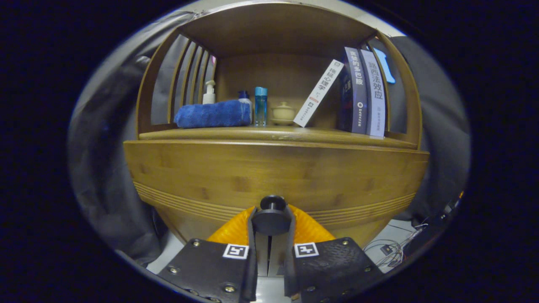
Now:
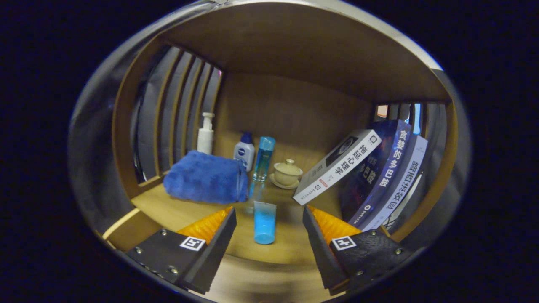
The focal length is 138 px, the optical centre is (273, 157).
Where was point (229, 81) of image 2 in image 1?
[222, 64]
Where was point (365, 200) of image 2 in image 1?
[353, 99]
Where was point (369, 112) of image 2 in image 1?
hidden
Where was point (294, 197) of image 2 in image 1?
[294, 120]
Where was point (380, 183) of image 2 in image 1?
[356, 82]
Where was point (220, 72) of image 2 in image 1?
[214, 58]
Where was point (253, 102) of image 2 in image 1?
[244, 73]
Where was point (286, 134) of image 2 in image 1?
[276, 90]
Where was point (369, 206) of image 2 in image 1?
[361, 103]
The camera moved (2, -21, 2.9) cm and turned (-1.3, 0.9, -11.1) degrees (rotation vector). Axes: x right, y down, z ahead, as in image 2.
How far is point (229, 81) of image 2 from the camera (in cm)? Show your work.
In image 1: (222, 64)
Lens distortion: too large to triangulate
Depth ≈ 39.8 cm
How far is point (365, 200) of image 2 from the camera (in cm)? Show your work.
In image 1: (353, 99)
Lens distortion: too large to triangulate
Depth ≈ 20.7 cm
